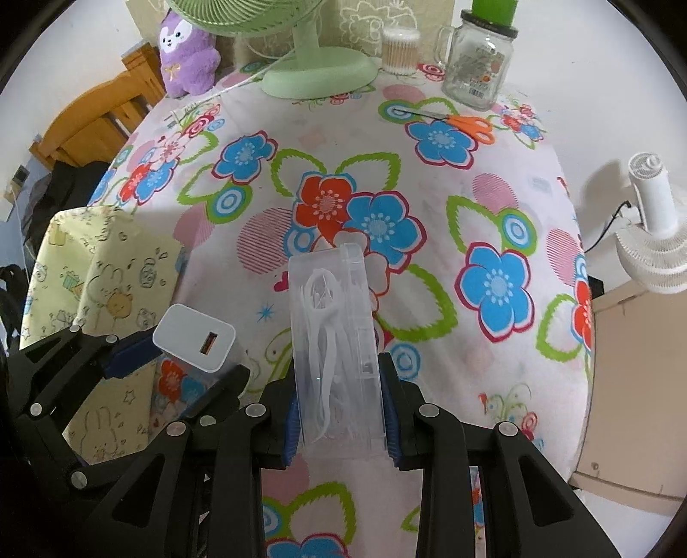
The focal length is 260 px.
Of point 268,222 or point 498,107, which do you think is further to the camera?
point 498,107

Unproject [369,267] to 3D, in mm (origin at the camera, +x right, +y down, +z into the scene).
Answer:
(22, -21, 205)

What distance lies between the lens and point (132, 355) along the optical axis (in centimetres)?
10.5

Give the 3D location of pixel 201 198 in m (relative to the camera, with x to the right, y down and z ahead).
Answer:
(-0.148, -0.101, 0.240)

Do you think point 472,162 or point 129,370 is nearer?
point 129,370

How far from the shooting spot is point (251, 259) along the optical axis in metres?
0.214

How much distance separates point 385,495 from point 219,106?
0.509 m

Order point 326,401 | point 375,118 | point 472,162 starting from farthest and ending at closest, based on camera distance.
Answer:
point 375,118 → point 472,162 → point 326,401

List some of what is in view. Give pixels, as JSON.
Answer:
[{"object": "clear plastic case", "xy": [331, 301]}]

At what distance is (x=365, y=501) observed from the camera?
0.154 meters

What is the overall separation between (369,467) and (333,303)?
0.450 feet

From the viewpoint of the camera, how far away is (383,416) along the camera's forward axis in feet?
0.285

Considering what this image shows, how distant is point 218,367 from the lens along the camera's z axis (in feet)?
0.379

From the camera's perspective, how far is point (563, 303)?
0.184m

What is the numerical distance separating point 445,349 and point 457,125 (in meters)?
0.262

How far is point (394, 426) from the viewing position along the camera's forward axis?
0.074 metres

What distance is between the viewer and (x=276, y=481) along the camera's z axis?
0.162 m

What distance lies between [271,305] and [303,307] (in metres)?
0.096
